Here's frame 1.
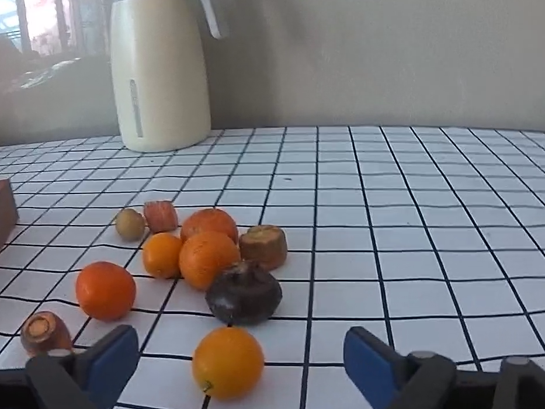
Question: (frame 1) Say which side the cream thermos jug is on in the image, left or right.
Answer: left

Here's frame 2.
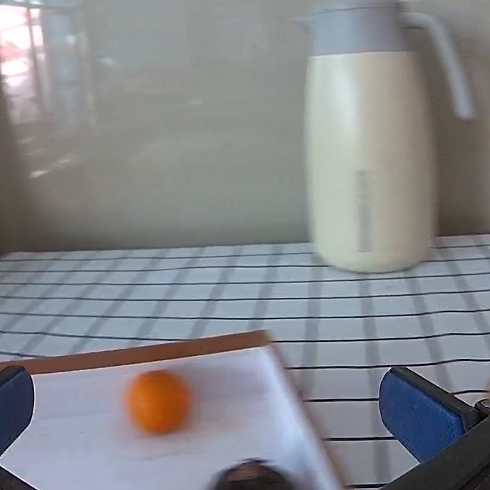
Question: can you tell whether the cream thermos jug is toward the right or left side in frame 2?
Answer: right

